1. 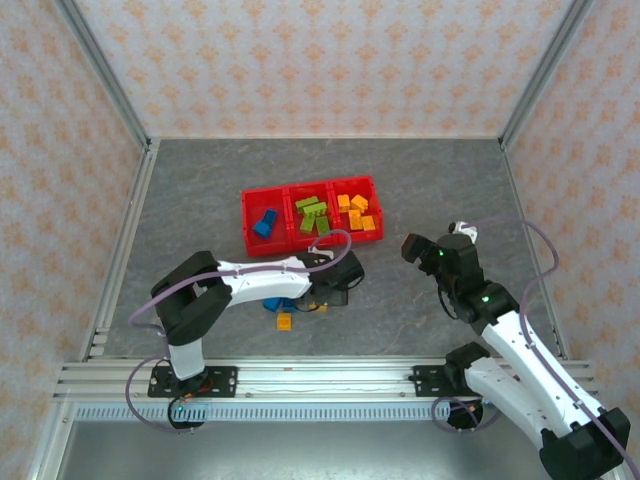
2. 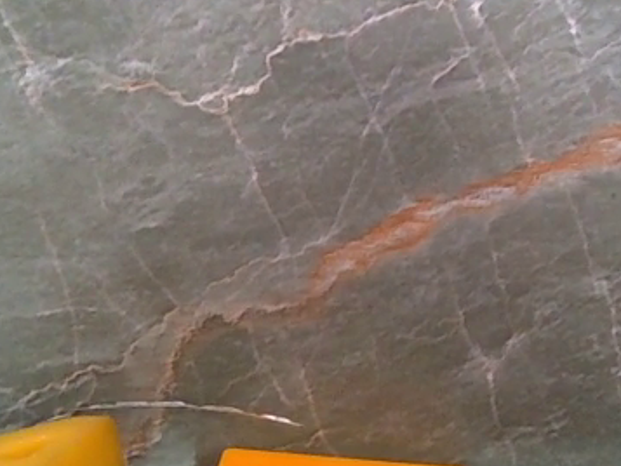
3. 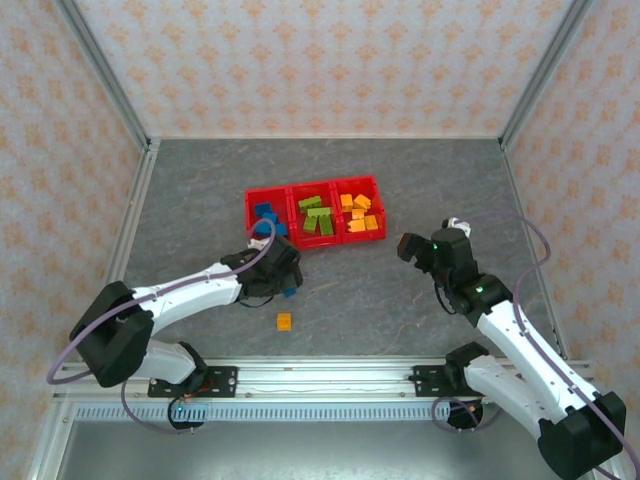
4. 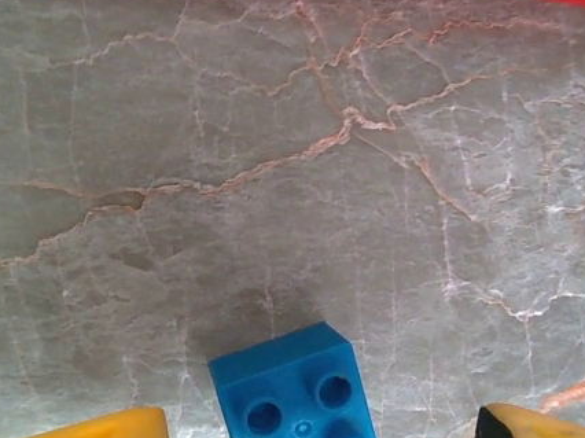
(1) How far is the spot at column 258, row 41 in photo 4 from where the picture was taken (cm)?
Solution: Its depth is about 13.1 centimetres.
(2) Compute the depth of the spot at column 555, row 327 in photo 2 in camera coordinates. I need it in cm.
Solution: Approximately 10.3 centimetres.
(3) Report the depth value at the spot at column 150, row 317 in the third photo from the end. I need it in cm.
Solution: Close to 10.6 centimetres.
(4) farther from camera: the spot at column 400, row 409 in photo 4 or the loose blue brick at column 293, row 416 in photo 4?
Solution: I'd go with the spot at column 400, row 409 in photo 4.
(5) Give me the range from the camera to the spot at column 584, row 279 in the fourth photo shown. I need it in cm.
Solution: About 15.8 centimetres.
